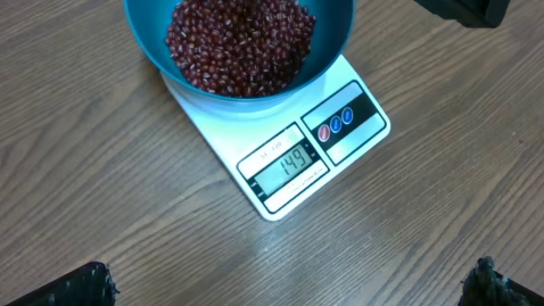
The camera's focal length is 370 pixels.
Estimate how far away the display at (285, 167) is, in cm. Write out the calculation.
Actual size ≈ 5.1 cm
Edges: (261, 186), (306, 152)
Size in pixels = sqrt((306 - 261)^2 + (186 - 152)^2) = 56 px
Distance from the camera = focal length * actual size / size in pixels = 370 * 5.1 / 56 = 33.7 cm
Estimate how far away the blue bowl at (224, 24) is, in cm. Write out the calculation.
Actual size ≈ 15.9 cm
Edges: (130, 24), (353, 24)
Size in pixels = 353 - 130 = 223 px
Distance from the camera = focal length * actual size / size in pixels = 370 * 15.9 / 223 = 26.4 cm
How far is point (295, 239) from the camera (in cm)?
33.7
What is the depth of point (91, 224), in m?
0.316
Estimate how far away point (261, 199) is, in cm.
32.3
